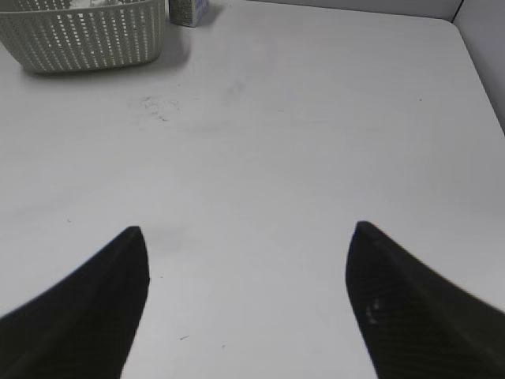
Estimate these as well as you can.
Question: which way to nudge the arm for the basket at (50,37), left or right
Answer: Left

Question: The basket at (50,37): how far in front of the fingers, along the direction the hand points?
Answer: About 15.0 in

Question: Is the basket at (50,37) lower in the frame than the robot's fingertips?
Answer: No

